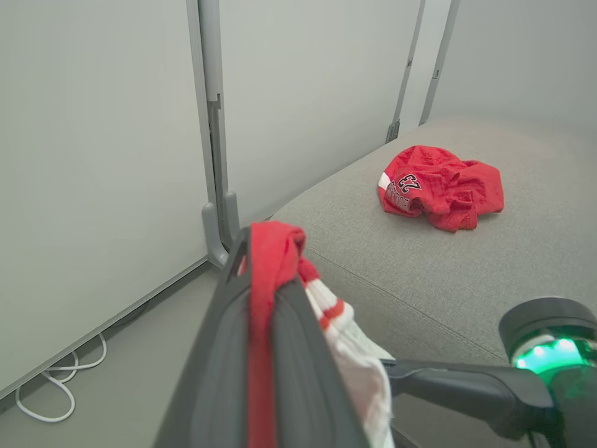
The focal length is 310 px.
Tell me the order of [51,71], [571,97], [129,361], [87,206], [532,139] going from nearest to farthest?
[51,71] → [87,206] → [129,361] → [532,139] → [571,97]

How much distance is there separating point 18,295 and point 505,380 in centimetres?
66.5

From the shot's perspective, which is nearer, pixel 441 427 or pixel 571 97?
pixel 441 427

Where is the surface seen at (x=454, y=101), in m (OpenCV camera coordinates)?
(0.669, -0.529, 1.349)

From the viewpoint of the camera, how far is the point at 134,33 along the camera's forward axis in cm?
47.0

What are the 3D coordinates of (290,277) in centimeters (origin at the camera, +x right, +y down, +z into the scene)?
(-0.2, 1.4, 8.1)

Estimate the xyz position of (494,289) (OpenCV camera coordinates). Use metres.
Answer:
(0.251, 0.084, 0.416)

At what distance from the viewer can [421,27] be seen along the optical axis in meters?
1.284

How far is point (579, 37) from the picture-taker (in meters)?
0.990

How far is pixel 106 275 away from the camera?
1.980 feet

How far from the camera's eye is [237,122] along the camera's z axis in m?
0.738

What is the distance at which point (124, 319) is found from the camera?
739mm

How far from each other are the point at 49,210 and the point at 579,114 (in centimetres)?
154.4

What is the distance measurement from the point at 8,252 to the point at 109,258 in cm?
17.7

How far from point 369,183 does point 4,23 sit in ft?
2.070

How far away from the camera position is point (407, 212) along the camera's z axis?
0.524 metres

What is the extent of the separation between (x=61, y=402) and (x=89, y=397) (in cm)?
5.5

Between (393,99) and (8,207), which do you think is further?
(393,99)

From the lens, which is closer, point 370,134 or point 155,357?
point 155,357

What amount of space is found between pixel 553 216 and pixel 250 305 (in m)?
0.650

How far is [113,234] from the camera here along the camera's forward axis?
58.0 cm

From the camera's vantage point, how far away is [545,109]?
44.81 inches

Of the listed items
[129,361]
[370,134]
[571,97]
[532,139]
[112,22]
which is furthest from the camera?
[370,134]
